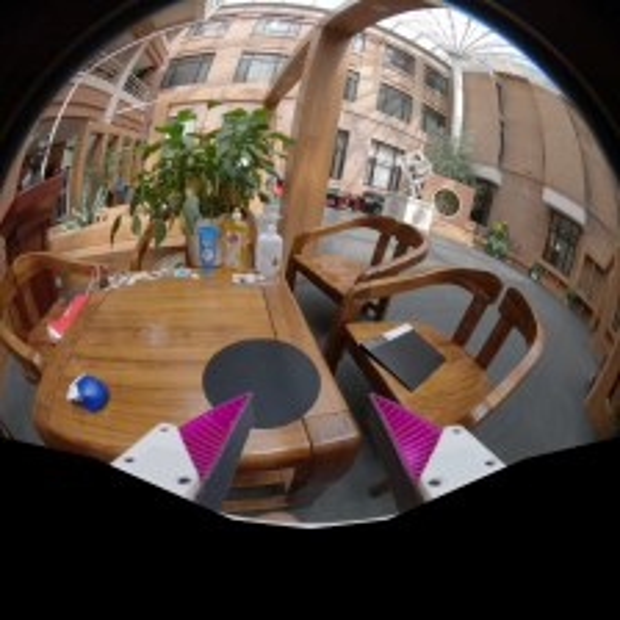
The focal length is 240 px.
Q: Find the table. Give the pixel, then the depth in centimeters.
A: (x=139, y=347), 41 cm
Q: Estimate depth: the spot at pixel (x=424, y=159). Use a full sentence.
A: The camera's distance to the spot at pixel (x=424, y=159) comes out to 482 cm.
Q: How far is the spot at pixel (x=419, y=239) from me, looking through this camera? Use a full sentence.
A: Along the camera's viewing axis, the spot at pixel (x=419, y=239) is 127 cm out.
